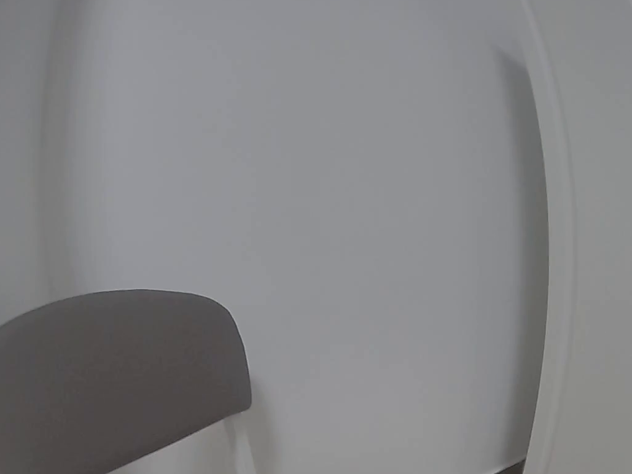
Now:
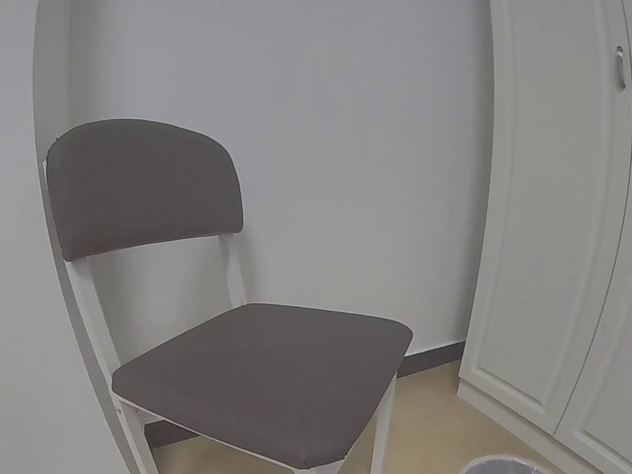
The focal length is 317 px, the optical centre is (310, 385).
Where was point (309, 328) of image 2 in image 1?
out of view
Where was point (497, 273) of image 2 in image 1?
[559, 413]
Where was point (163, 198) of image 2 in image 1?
[136, 406]
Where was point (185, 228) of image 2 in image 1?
[173, 436]
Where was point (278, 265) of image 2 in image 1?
[301, 424]
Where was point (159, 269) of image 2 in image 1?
hidden
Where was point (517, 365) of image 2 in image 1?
out of view
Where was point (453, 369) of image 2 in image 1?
out of view
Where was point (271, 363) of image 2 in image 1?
out of view
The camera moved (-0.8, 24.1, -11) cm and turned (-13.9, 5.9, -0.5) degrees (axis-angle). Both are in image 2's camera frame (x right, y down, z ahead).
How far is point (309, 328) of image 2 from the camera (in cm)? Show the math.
Same point in image 1: out of view, so can't triangulate
Depth by eye ≈ 53.6 cm
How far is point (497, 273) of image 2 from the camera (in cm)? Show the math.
Same point in image 1: (559, 413)
Lens distortion: too large to triangulate
Depth by eye ≈ 83.5 cm
